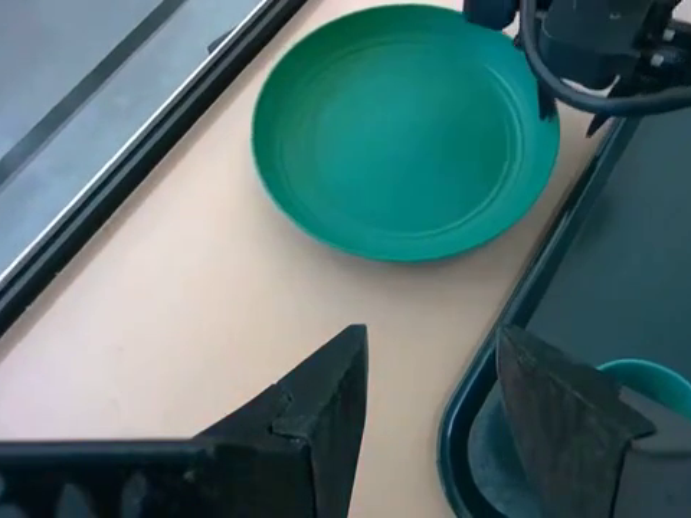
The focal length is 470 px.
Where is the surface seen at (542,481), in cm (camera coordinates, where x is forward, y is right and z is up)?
(7.8, 3.5, -3.9)

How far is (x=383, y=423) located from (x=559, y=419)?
0.30 metres

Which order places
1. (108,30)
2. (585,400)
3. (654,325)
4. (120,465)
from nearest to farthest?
1. (120,465)
2. (585,400)
3. (654,325)
4. (108,30)

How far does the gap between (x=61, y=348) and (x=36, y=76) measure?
1.77m

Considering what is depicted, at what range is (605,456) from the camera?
58 mm

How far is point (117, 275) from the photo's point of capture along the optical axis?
0.43m

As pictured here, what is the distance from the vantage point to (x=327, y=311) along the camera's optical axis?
39.3 centimetres

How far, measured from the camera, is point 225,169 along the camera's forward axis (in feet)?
1.51

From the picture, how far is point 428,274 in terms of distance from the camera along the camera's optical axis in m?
0.40

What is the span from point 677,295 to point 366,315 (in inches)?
10.30

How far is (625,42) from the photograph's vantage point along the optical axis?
25.6 centimetres

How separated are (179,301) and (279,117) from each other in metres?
0.19

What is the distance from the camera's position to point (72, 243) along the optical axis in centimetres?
42.9

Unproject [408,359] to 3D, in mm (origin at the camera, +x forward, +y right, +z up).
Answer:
(371, 51, -80)

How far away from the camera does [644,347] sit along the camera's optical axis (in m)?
0.35

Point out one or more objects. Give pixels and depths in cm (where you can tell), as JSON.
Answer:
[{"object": "plate", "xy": [402, 137], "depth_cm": 43.3}, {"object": "cup", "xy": [654, 396]}]

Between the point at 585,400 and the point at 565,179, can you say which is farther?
the point at 565,179

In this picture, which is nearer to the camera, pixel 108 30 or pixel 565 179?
pixel 565 179
